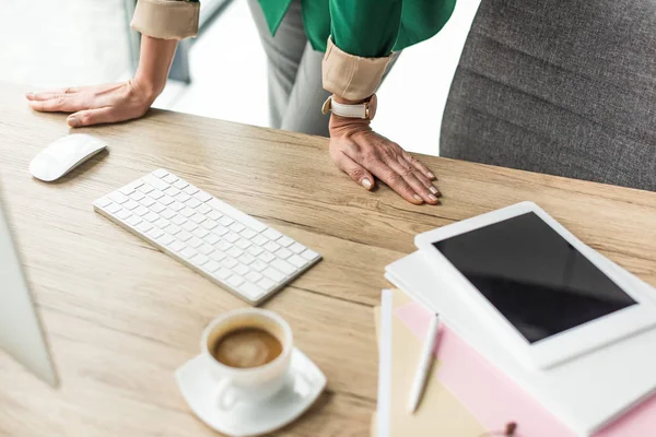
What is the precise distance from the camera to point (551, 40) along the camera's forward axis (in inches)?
54.4

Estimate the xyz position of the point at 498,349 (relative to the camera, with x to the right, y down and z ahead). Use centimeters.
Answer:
(19, 15, 73)

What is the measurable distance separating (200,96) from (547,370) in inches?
84.0

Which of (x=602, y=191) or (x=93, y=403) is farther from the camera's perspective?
(x=602, y=191)

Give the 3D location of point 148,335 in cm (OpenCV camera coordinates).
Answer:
(-21, 14, 75)

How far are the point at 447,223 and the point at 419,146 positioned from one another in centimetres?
149

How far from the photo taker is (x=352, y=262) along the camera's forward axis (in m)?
0.87

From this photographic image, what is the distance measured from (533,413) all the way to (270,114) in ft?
4.37

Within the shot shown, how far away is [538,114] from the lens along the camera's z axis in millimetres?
1464

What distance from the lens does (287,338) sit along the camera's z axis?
67 centimetres

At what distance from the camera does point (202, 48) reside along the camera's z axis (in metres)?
2.88

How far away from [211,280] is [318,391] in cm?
22

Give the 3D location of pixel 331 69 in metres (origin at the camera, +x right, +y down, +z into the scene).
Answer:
(0.01, -0.26, 1.14)

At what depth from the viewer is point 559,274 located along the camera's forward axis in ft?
2.70

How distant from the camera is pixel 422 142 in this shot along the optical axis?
7.98ft

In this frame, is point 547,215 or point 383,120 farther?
point 383,120

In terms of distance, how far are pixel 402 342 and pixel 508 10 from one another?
936 millimetres

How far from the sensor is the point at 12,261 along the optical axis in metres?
0.51

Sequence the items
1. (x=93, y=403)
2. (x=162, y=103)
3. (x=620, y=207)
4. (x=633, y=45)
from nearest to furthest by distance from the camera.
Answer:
(x=93, y=403), (x=620, y=207), (x=633, y=45), (x=162, y=103)

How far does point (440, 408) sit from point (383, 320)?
138 mm

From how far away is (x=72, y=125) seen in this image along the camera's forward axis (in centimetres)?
111

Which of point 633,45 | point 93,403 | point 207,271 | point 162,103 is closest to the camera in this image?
point 93,403

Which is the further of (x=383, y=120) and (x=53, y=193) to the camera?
(x=383, y=120)
